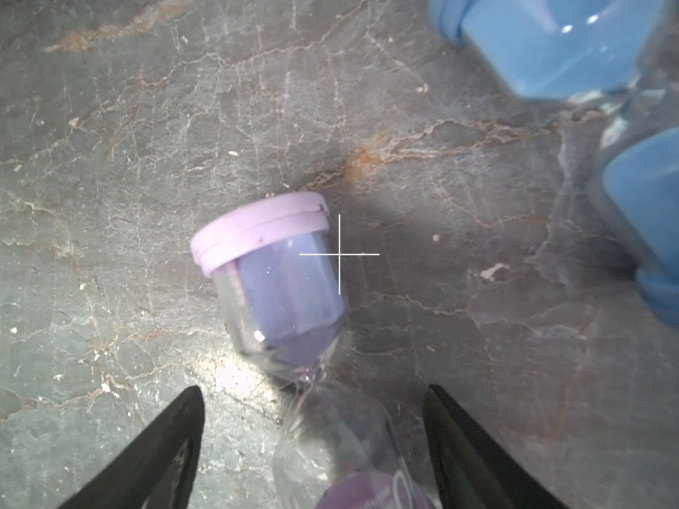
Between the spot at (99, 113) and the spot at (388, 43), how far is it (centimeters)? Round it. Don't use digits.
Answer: fourteen centimetres
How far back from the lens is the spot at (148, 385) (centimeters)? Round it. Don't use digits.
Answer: thirteen centimetres
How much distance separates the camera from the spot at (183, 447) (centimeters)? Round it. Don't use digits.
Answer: eight centimetres
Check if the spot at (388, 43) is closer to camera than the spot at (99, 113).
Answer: yes
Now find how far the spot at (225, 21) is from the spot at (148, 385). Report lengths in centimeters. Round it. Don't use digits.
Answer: sixteen centimetres
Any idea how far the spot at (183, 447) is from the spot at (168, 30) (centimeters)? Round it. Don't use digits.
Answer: sixteen centimetres
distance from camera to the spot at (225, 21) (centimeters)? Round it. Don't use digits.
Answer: twelve centimetres
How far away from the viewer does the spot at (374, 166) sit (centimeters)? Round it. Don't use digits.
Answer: ten centimetres
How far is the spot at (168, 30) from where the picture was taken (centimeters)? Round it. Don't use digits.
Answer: twelve centimetres
